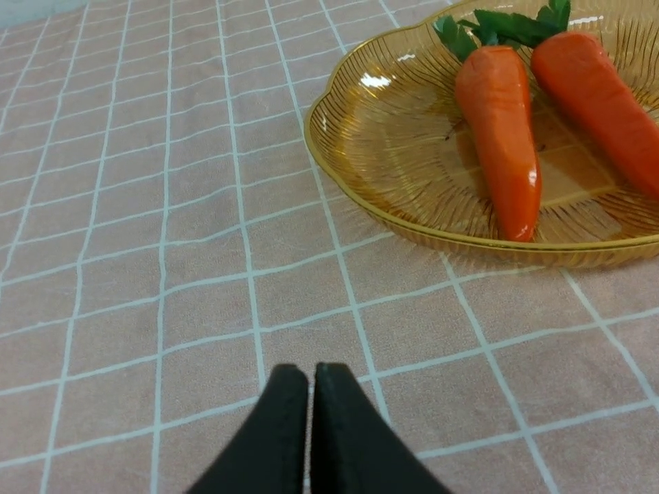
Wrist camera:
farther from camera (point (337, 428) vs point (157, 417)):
point (157, 417)
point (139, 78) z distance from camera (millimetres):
491
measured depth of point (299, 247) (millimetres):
313
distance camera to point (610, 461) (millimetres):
208
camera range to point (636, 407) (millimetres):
222
